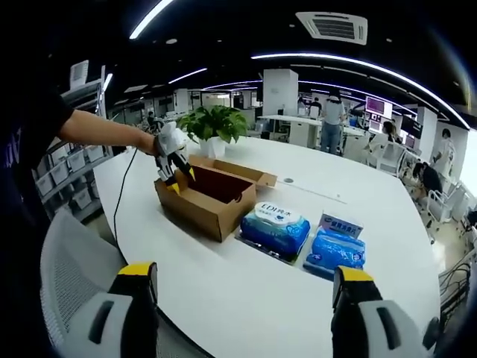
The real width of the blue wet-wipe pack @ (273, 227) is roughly 97 millimetres.
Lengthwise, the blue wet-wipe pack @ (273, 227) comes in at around 142 millimetres.
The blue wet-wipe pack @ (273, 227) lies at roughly 321 millimetres from the camera.
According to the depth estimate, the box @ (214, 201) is 500 millimetres from the camera.
